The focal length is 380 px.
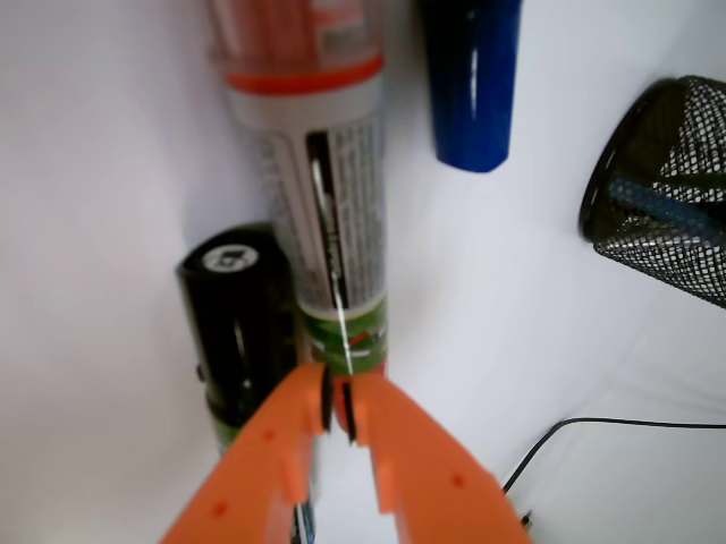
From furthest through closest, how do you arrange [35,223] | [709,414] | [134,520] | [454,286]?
[709,414]
[454,286]
[134,520]
[35,223]

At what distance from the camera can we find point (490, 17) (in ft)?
0.224

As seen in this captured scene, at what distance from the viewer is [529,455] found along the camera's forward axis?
1.465 feet

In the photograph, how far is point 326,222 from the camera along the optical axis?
6.0 centimetres

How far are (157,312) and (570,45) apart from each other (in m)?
0.128

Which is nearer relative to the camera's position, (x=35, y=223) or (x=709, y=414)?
(x=35, y=223)

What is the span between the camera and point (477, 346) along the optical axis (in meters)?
0.182

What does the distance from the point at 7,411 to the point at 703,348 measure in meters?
0.668

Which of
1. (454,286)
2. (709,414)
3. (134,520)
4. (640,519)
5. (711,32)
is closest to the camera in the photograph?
(134,520)

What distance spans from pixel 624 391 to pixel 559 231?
56.9 centimetres

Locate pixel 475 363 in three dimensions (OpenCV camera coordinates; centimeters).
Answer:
(5.0, 4.2, 19.2)

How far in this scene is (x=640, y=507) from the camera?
66.8 centimetres

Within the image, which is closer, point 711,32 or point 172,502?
point 172,502

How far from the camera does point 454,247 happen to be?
126 millimetres

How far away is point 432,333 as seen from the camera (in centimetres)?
14.7

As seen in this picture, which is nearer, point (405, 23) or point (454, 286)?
point (405, 23)

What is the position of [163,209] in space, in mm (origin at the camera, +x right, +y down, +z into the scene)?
(-34, -11, 62)

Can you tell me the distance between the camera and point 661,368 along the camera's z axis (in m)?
0.558

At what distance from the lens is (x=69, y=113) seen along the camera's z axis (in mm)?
50

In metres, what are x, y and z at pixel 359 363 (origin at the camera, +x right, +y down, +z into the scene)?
(-0.004, 0.018, 0.083)

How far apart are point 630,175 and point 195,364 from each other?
0.567 feet

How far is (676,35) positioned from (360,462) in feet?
0.727
